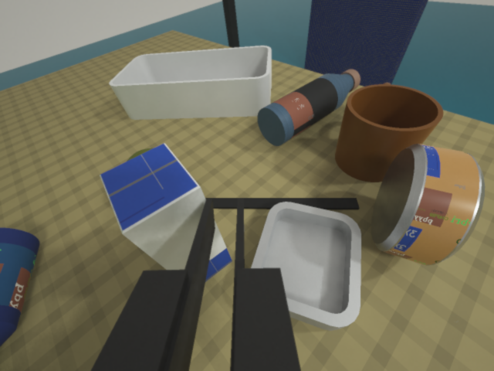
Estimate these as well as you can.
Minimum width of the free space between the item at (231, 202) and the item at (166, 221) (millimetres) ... 20 millimetres
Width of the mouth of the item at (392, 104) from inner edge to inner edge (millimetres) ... 71 millimetres
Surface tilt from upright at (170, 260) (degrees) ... 0 deg
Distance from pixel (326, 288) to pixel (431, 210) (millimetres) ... 89 millimetres
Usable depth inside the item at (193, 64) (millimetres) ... 52 millimetres
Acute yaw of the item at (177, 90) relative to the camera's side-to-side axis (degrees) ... 6 deg
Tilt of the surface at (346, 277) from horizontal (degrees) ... 87 deg
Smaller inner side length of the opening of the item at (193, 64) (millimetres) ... 109 millimetres
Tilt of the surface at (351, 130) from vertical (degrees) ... 3 deg
